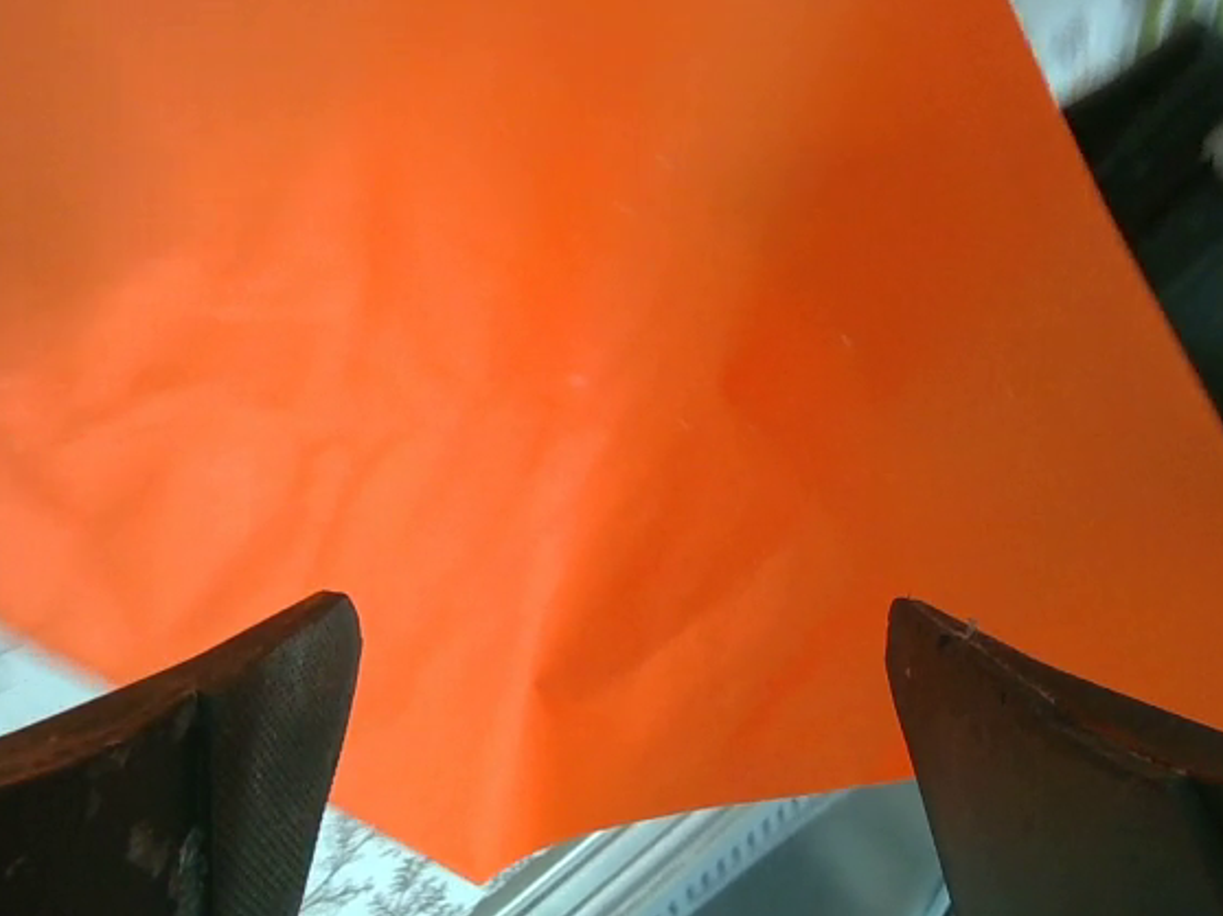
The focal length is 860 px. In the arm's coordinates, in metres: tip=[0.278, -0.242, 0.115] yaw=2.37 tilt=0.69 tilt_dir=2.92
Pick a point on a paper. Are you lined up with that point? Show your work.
Paper: pixel (577, 307)
Spot straight below the gripper: (395, 415)
Error right in the image ≈ 0.055 m
Error up in the image ≈ 0.019 m
Image right, in the arm's axes = (cos(yaw), sin(yaw)) = (cos(2.37), sin(2.37)) = (-0.717, 0.697)
Image up, in the arm's axes = (-sin(yaw), cos(yaw)) = (-0.697, -0.717)
Move = error right · image right + error up · image up = 0.055 · (-0.717, 0.697) + 0.019 · (-0.697, -0.717) = (-0.053, 0.025) m
New position = tip + move = (0.278, -0.242) + (-0.053, 0.025) = (0.225, -0.217) m
Length of the move = √((-0.053)² + 0.025²) = 0.059 m
Lined up (within 0.02 m)? 0.059 ≥ 0.02, so no
